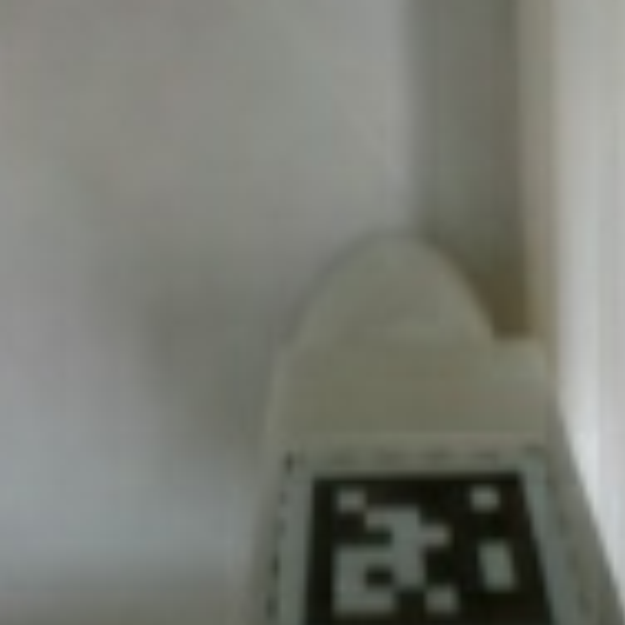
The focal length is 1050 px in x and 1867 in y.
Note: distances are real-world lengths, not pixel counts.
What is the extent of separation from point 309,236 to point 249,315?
0.035ft

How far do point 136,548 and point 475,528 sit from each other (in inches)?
2.92

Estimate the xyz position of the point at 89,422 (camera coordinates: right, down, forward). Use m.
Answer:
(-0.032, 0.009, 0.150)

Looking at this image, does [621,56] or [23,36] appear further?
[23,36]

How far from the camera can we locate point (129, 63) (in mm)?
142

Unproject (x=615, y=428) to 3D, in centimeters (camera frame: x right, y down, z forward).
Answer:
(3.5, 0.8, 12.1)

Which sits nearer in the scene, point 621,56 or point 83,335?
point 621,56

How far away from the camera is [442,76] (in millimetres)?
142

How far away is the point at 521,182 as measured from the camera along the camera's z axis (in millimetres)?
142

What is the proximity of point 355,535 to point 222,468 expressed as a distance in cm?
6.1

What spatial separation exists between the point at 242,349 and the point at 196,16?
2.6 centimetres

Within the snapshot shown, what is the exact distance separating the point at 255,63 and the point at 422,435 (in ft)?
0.158

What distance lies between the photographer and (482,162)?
143 mm

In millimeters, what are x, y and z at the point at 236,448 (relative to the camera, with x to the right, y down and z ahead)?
(-11, 11, 150)

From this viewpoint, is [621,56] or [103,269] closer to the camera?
[621,56]

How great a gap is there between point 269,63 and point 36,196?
0.110 feet

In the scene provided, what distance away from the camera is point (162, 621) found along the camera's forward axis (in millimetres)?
154

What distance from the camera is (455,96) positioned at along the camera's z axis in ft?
0.465

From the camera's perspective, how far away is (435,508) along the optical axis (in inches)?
3.70

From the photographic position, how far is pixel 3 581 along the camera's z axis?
154 mm

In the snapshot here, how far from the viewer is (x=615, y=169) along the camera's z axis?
0.384ft
